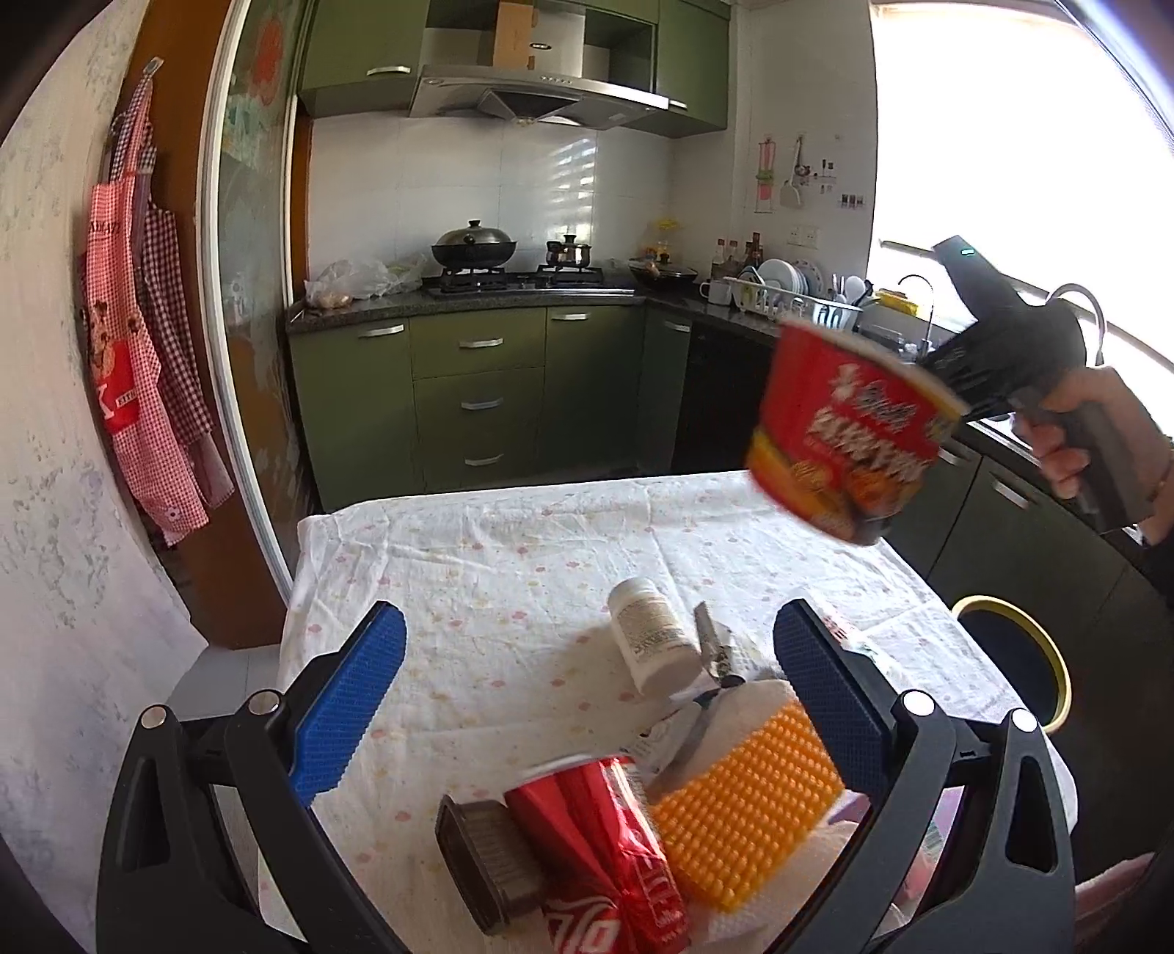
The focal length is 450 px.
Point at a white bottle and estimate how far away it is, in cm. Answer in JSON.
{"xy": [654, 632], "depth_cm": 27.6}
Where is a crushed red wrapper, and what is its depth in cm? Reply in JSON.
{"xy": [610, 845], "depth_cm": 13.3}
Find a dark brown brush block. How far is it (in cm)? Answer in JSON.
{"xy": [481, 859], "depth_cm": 13.2}
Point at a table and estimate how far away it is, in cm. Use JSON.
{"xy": [470, 558], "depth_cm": 38.4}
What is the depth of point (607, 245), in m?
1.91
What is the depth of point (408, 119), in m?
1.28
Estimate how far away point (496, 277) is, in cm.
153.8
